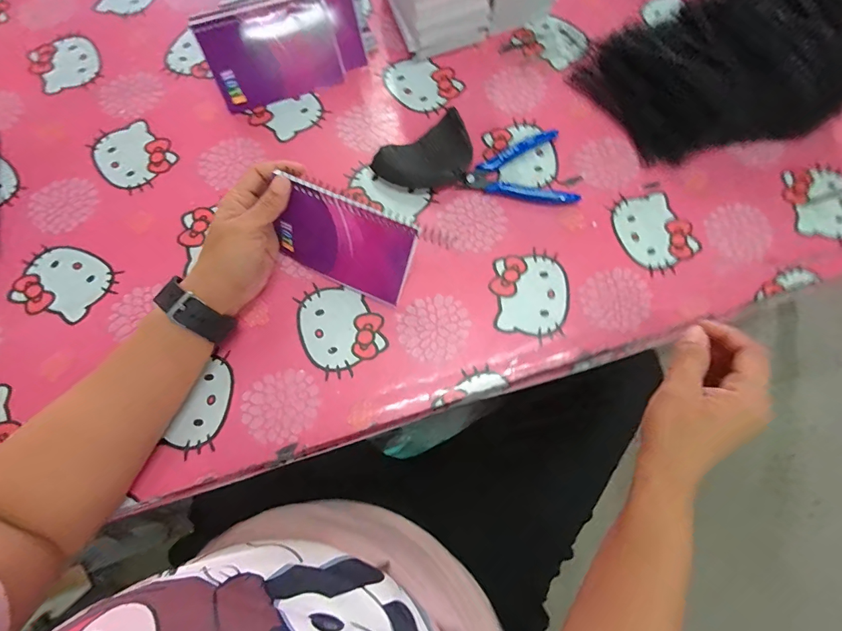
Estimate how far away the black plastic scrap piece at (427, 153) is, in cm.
40.5
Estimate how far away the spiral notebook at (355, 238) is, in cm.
35.2
